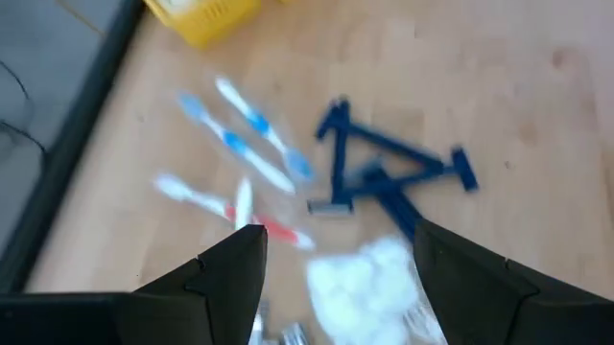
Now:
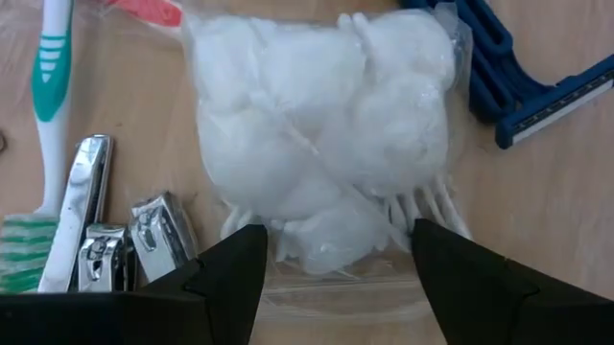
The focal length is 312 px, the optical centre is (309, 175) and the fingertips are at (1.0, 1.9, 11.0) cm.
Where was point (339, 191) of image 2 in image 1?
[379, 318]
